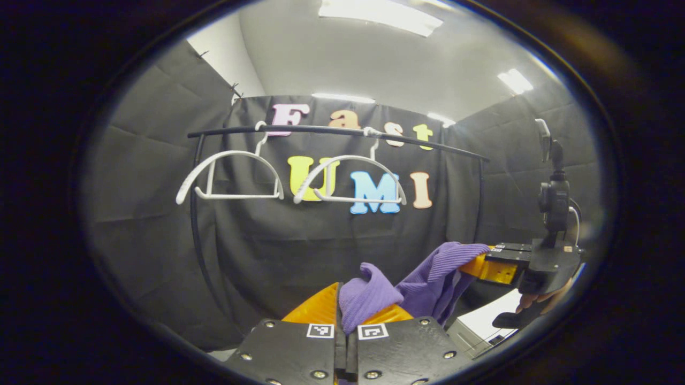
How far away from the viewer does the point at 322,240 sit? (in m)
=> The camera is 1.003 m from the point at 322,240.
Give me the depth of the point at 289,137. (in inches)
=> The point at 289,137 sits about 42.0 in away.
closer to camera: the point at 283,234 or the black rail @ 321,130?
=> That would be the black rail @ 321,130.
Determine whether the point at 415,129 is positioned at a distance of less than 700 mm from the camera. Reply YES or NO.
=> NO.
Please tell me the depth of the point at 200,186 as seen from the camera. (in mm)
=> I'd estimate 743 mm.
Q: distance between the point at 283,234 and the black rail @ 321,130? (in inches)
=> ~31.3 in
